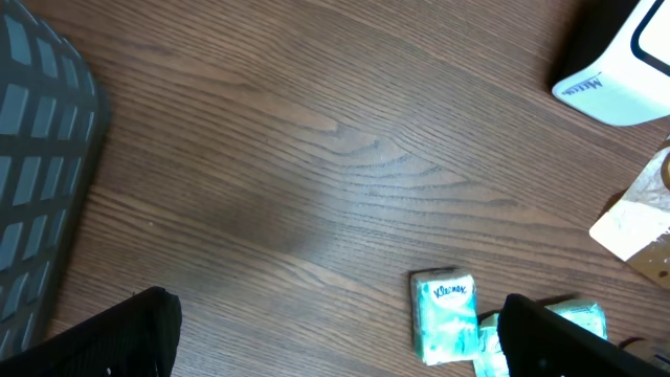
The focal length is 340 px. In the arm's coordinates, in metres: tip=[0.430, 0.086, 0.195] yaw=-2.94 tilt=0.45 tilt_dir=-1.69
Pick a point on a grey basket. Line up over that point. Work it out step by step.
Grey basket: pixel (54, 114)
Spot straight below the gripper: (299, 221)
Error right in the picture ≈ -0.139 m
Error up in the picture ≈ 0.070 m
Picture right, in the arm's axes = (cos(yaw), sin(yaw)) = (cos(-2.94), sin(-2.94)) = (-0.980, -0.200)
Picture up, in the arm's axes = (-sin(yaw), cos(yaw)) = (0.200, -0.980)
Move = error right * picture right + error up * picture up = -0.139 * (-0.980, -0.200) + 0.070 * (0.200, -0.980) = (0.150, -0.041) m
Goal = tip + move = (0.430, 0.086) + (0.150, -0.041) = (0.580, 0.045) m
Length of the move = sqrt(0.150^2 + (-0.041)^2) = 0.156 m
Lined up to begin with (within 0.02 m)? 0.156 >= 0.02, so no
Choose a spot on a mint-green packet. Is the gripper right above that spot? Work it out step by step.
Mint-green packet: pixel (443, 287)
Spot straight below the gripper: (299, 221)
Error right in the picture ≈ 0.120 m
Error up in the picture ≈ -0.053 m
Picture right, in the arm's axes = (cos(yaw), sin(yaw)) = (cos(-2.94), sin(-2.94)) = (-0.980, -0.200)
Picture up, in the arm's axes = (-sin(yaw), cos(yaw)) = (0.200, -0.980)
Move = error right * picture right + error up * picture up = 0.120 * (-0.980, -0.200) + (-0.053) * (0.200, -0.980) = (-0.128, 0.028) m
Goal = tip + move = (0.430, 0.086) + (-0.128, 0.028) = (0.302, 0.114) m
Length of the move = sqrt((-0.128)^2 + 0.028^2) = 0.131 m
Lined up (within 0.02 m)? 0.131 >= 0.02, so no
